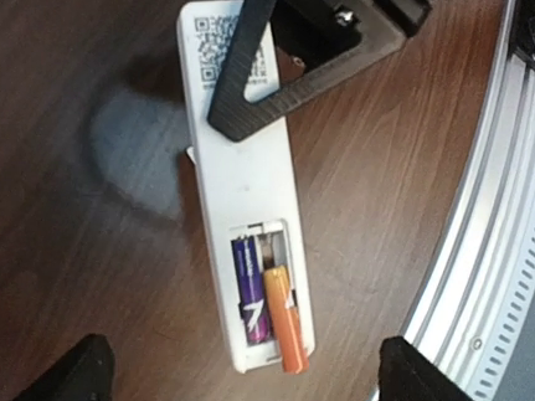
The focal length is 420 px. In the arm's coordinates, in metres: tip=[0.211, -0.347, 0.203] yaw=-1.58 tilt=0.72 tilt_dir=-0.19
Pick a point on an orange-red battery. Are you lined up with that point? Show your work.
Orange-red battery: pixel (283, 310)
Spot straight below the gripper: (219, 325)
Gap right in the picture ≈ 0.025 m
Gap up in the picture ≈ 0.005 m
Picture right, in the arm's axes = (cos(yaw), sin(yaw)) = (cos(-1.58), sin(-1.58)) = (-0.009, -1.000)
Picture up, in the arm's axes = (-sin(yaw), cos(yaw)) = (1.000, -0.009)
Move = gap right × picture right + gap up × picture up = 0.025 × (-0.009, -1.000) + 0.005 × (1.000, -0.009) = (0.005, -0.025) m
New position = tip + move = (0.211, -0.347) + (0.005, -0.025) = (0.216, -0.372) m
Length of the move = √(0.005² + (-0.025)²) = 0.025 m
Lined up (within 0.02 m)? 0.025 ≥ 0.02, so no
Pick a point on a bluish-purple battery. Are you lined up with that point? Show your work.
Bluish-purple battery: pixel (245, 248)
Spot straight below the gripper: (219, 325)
Gap right in the picture ≈ 0.009 m
Gap up in the picture ≈ 0.030 m
Picture right, in the arm's axes = (cos(yaw), sin(yaw)) = (cos(-1.58), sin(-1.58)) = (-0.009, -1.000)
Picture up, in the arm's axes = (-sin(yaw), cos(yaw)) = (1.000, -0.009)
Move = gap right × picture right + gap up × picture up = 0.009 × (-0.009, -1.000) + 0.030 × (1.000, -0.009) = (0.030, -0.009) m
New position = tip + move = (0.211, -0.347) + (0.030, -0.009) = (0.241, -0.356) m
Length of the move = √(0.030² + (-0.009)²) = 0.031 m
Lined up (within 0.02 m)? 0.031 ≥ 0.02, so no
